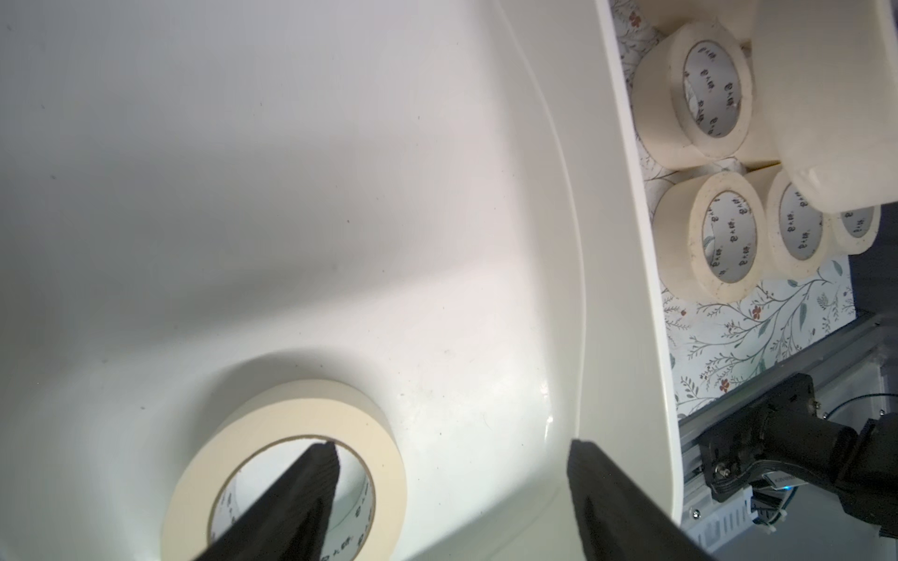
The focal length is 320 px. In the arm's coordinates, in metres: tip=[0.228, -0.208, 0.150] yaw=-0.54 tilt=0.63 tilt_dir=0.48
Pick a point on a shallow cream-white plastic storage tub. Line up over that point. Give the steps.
Shallow cream-white plastic storage tub: at (307, 190)
Spot straight below the gripper: (382, 370)
Error right in the image ≈ -0.049 m
Error up in the image ≈ 0.109 m
Image right, in the arm's axes = (cos(yaw), sin(yaw)) = (cos(-0.54), sin(-0.54)) = (0.858, -0.514)
Image up, in the arm's axes = (-sin(yaw), cos(yaw)) = (0.514, 0.858)
Move = error right × image right + error up × image up = -0.049 × (0.858, -0.514) + 0.109 × (0.514, 0.858) = (0.014, 0.119) m
New position = tip + move = (0.228, -0.208) + (0.014, 0.119) = (0.242, -0.089) m
Length of the move = √(0.014² + 0.119²) = 0.120 m
Lined up to begin with (within 0.02 m)? 0.120 ≥ 0.02, so no
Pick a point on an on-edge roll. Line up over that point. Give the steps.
On-edge roll: at (709, 220)
Spot straight below the gripper: (382, 370)
Error right in the image ≈ 0.306 m
Error up in the image ≈ 0.114 m
Image right, in the arm's axes = (cos(yaw), sin(yaw)) = (cos(-0.54), sin(-0.54)) = (0.858, -0.514)
Image up, in the arm's axes = (-sin(yaw), cos(yaw)) = (0.514, 0.858)
Move = error right × image right + error up × image up = 0.306 × (0.858, -0.514) + 0.114 × (0.514, 0.858) = (0.321, -0.059) m
New position = tip + move = (0.228, -0.208) + (0.321, -0.059) = (0.549, -0.267) m
Length of the move = √(0.321² + (-0.059)²) = 0.326 m
Lined up to begin with (within 0.02 m)? 0.326 ≥ 0.02, so no
